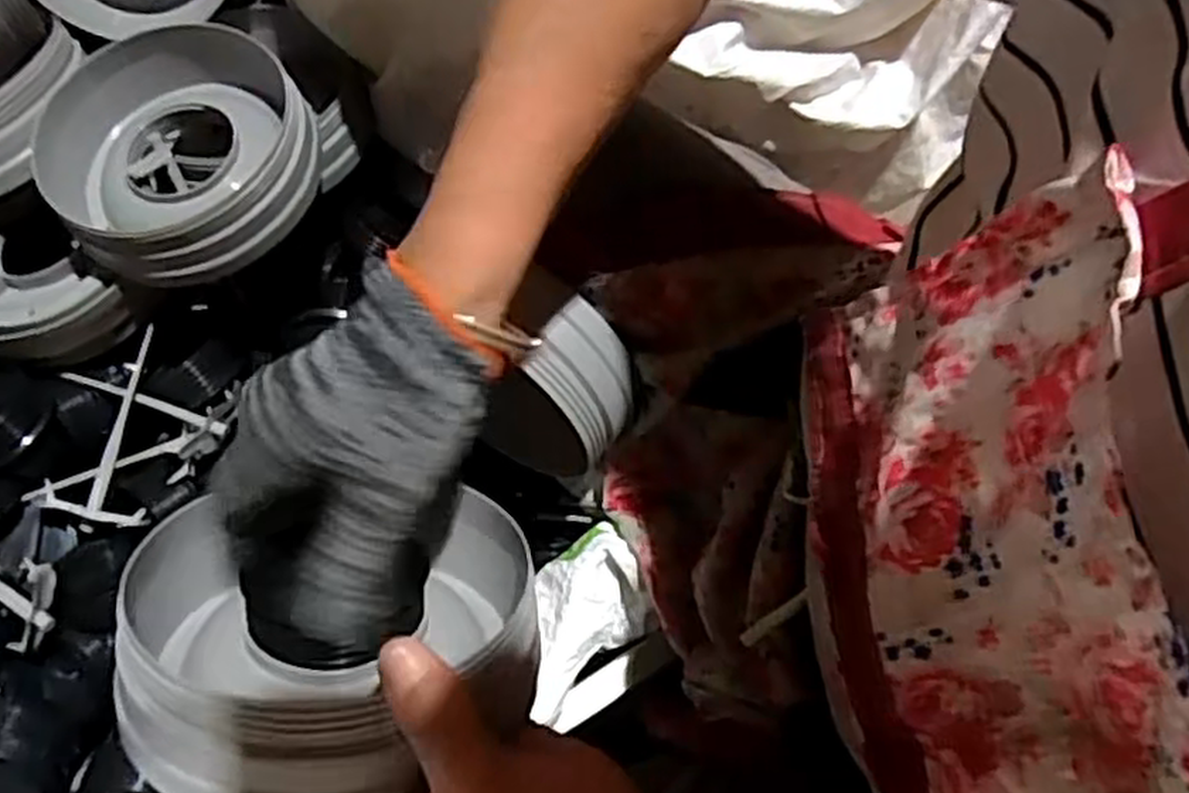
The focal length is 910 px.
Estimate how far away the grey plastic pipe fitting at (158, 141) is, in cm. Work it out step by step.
Edge pixels: (32, 155), (322, 155)
Actual size ≈ 17.8 cm
Apparent size = 322 - 32 = 290 px
Depth = focal length * actual size / apparent size = 910 * 17.8 / 290 = 55.9 cm
